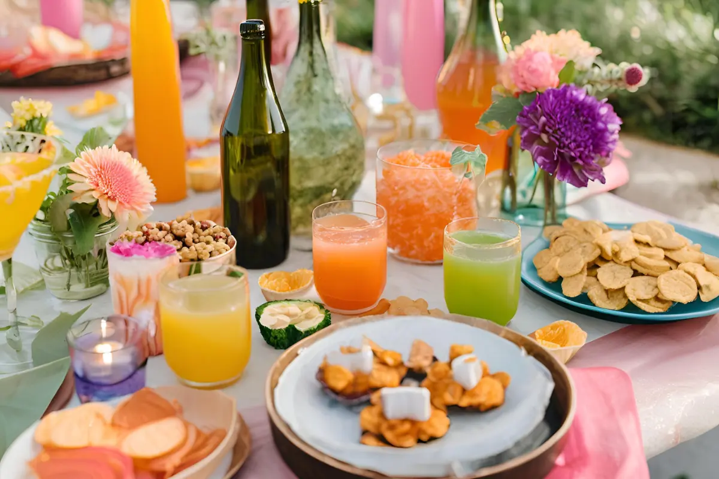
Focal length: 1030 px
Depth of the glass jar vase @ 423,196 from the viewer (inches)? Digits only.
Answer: 43.8
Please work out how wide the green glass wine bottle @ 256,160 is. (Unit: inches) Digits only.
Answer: 2.8
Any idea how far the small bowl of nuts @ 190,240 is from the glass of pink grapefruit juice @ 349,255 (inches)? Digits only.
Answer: 6.1
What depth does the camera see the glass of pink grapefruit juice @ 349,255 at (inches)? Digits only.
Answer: 39.9
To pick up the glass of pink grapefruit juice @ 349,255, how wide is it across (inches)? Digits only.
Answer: 2.9
